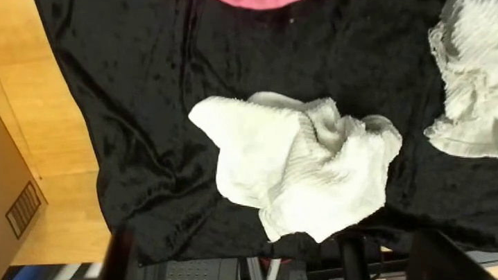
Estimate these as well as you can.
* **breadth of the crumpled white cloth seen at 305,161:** 19 cm
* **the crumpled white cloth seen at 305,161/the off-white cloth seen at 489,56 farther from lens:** The crumpled white cloth
